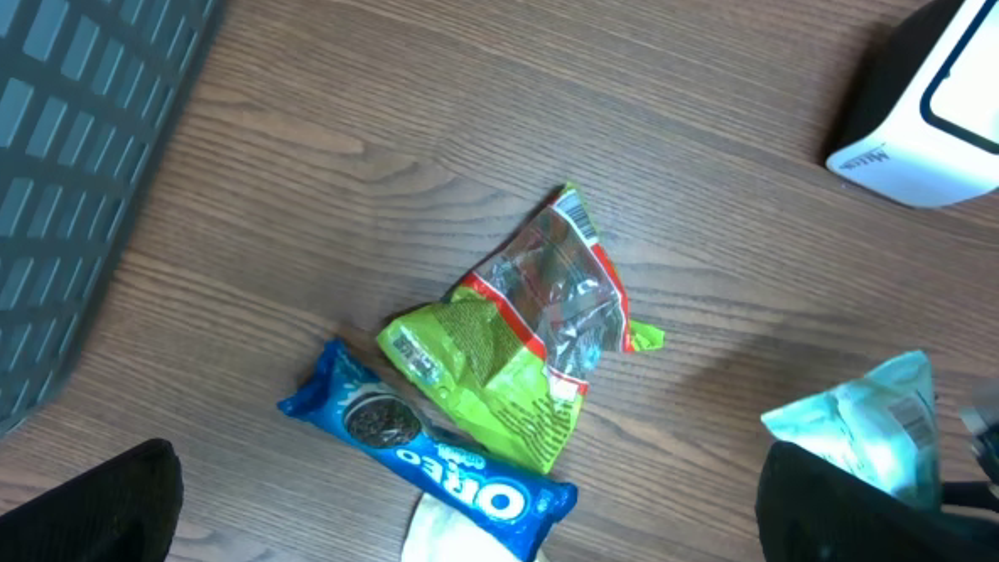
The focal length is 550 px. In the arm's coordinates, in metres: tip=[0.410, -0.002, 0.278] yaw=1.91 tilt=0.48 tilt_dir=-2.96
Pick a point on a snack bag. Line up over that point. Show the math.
Snack bag: at (498, 350)
Spot straight below the gripper: (427, 339)
Error right in the picture ≈ 0.044 m
Error up in the picture ≈ -0.006 m
Picture right, in the arm's axes = (cos(yaw), sin(yaw)) = (cos(1.91), sin(1.91)) = (-0.333, 0.943)
Picture up, in the arm's axes = (-sin(yaw), cos(yaw)) = (-0.943, -0.333)
Move = error right * picture right + error up * picture up = 0.044 * (-0.333, 0.943) + (-0.006) * (-0.943, -0.333) = (-0.009, 0.043) m
Goal = tip + move = (0.410, -0.002) + (-0.009, 0.043) = (0.401, 0.041) m
Distance to move = sqrt((-0.009)^2 + 0.043^2) = 0.044 m
Lined up before moving (within 0.02 m)? 0.044 >= 0.02, so no
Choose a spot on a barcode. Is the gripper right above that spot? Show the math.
Barcode: at (569, 206)
Spot straight below the gripper: (427, 339)
Error right in the picture ≈ 0.091 m
Error up in the picture ≈ 0.087 m
Picture right, in the arm's axes = (cos(yaw), sin(yaw)) = (cos(1.91), sin(1.91)) = (-0.333, 0.943)
Picture up, in the arm's axes = (-sin(yaw), cos(yaw)) = (-0.943, -0.333)
Move = error right * picture right + error up * picture up = 0.091 * (-0.333, 0.943) + 0.087 * (-0.943, -0.333) = (-0.112, 0.057) m
Goal = tip + move = (0.410, -0.002) + (-0.112, 0.057) = (0.298, 0.055) m
Distance to move = sqrt((-0.112)^2 + 0.057^2) = 0.126 m
Lined up (within 0.02 m)? 0.126 >= 0.02, so no
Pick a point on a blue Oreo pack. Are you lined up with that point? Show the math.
Blue Oreo pack: at (513, 502)
Spot straight below the gripper: (427, 339)
Error right in the picture ≈ 0.055 m
Error up in the picture ≈ -0.101 m
Picture right, in the arm's axes = (cos(yaw), sin(yaw)) = (cos(1.91), sin(1.91)) = (-0.333, 0.943)
Picture up, in the arm's axes = (-sin(yaw), cos(yaw)) = (-0.943, -0.333)
Move = error right * picture right + error up * picture up = 0.055 * (-0.333, 0.943) + (-0.101) * (-0.943, -0.333) = (0.077, 0.085) m
Goal = tip + move = (0.410, -0.002) + (0.077, 0.085) = (0.487, 0.083) m
Distance to move = sqrt(0.077^2 + 0.085^2) = 0.115 m
Lined up (within 0.02 m)? 0.115 >= 0.02, so no
